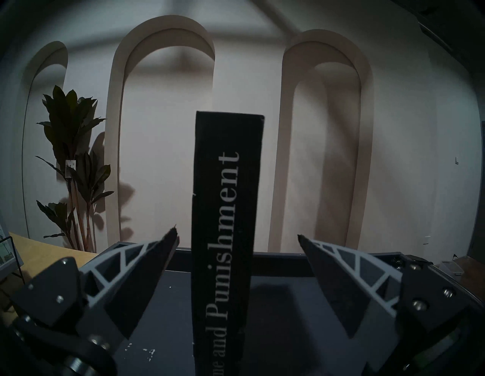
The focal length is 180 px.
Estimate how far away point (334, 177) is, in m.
1.582
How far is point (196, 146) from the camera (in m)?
0.106
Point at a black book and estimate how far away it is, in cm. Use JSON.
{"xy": [228, 139], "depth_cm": 10.5}
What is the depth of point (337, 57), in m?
1.456
